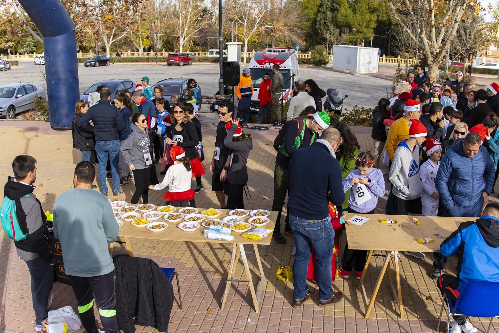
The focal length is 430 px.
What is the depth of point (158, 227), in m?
4.832
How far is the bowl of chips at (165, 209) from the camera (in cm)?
541.8
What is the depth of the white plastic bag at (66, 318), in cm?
438.7
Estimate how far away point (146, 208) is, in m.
5.473
